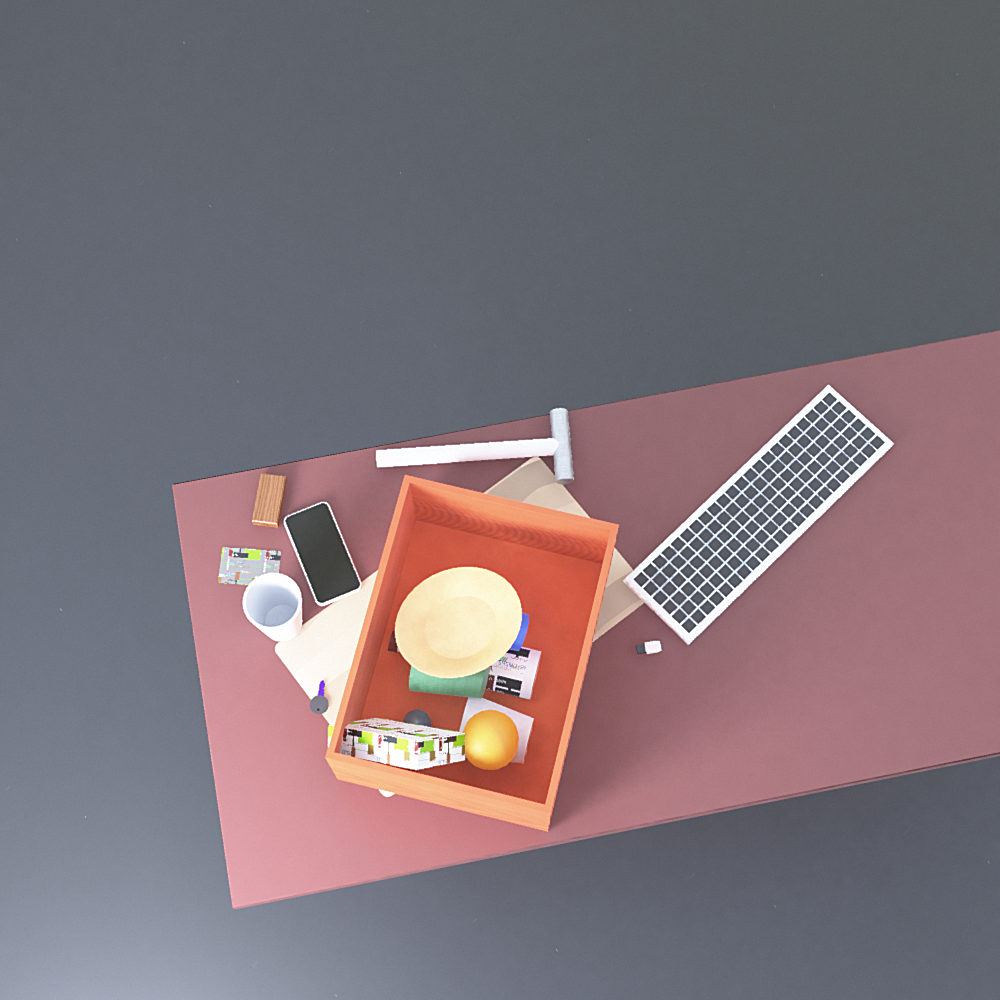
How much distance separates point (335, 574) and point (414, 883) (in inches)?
31.86

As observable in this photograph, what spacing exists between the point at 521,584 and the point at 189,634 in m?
0.947

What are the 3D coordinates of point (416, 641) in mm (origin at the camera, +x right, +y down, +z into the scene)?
(-112, 190, 2289)

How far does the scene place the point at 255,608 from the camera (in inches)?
93.86

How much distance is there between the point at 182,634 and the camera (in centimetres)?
316.7

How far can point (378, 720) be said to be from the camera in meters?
2.321

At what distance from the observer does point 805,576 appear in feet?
8.066

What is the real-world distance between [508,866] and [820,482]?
97.9 cm

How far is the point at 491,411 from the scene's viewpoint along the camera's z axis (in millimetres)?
3306

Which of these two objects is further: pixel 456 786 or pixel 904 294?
pixel 904 294

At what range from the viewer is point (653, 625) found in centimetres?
243.6

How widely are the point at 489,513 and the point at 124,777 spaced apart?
3.572 feet

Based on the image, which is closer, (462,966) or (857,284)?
(462,966)

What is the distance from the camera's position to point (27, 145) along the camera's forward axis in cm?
350.0

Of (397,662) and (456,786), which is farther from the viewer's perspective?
(397,662)

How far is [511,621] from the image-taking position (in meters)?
2.271

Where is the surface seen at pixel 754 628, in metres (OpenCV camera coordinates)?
(0.364, 0.184, 2.434)
